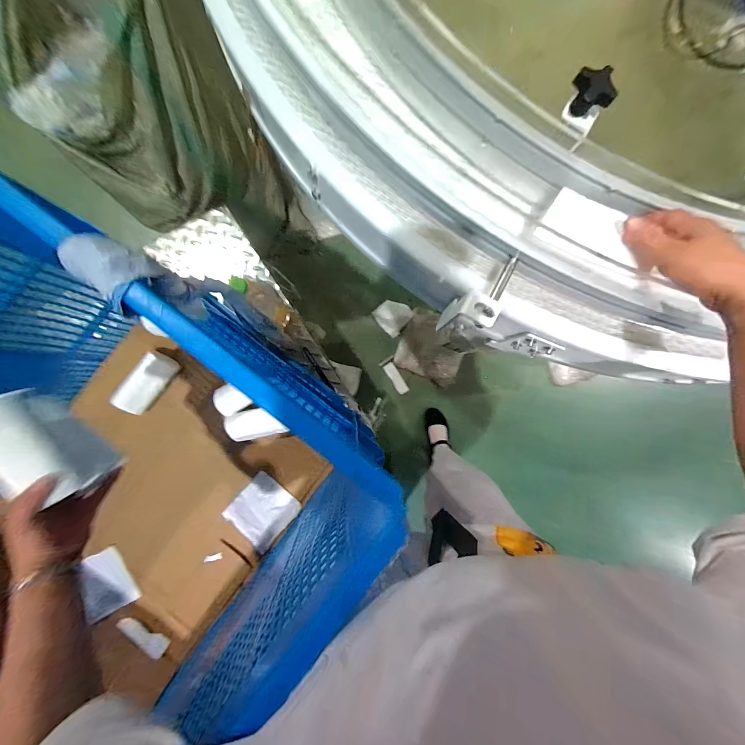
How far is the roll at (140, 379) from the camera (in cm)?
66.1
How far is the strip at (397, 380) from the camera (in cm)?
123.4
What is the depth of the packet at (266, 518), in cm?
71.3
